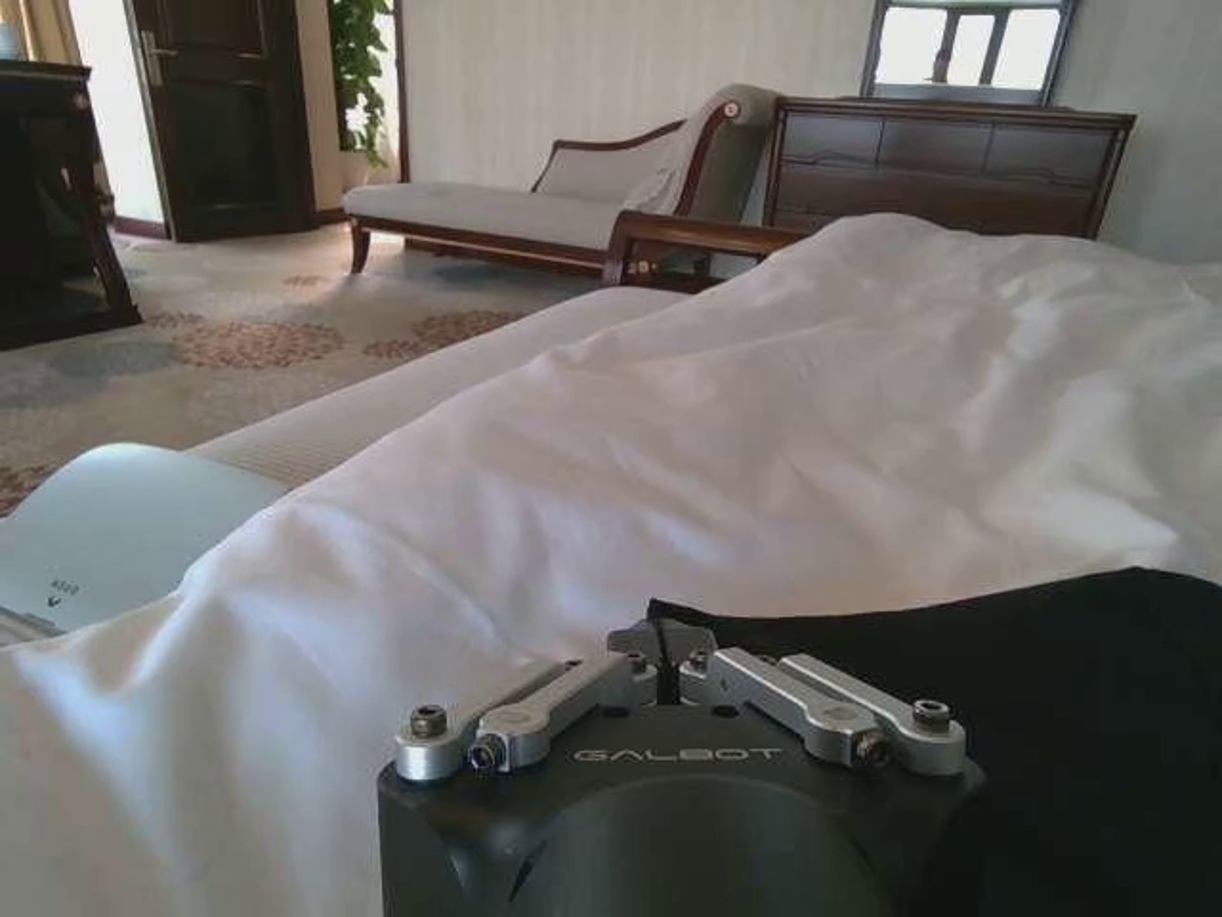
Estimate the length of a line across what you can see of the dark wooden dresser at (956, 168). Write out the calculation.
True span ≈ 109.6 cm
Edge pixels: (769, 164), (1115, 173)
Apparent span = √((1115 - 769)² + (173 - 164)²) = 346 px
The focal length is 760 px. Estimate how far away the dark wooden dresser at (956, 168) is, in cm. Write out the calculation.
Distance = focal length · true span / apparent span = 760 · 109.6 / 346 = 240.7 cm
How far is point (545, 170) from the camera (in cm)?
347.2
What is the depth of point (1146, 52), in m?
2.542
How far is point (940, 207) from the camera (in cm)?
256.8
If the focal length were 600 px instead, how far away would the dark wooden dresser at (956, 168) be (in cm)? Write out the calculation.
Distance = focal length · true span / apparent span = 600 · 109.6 / 346 = 190.1 cm
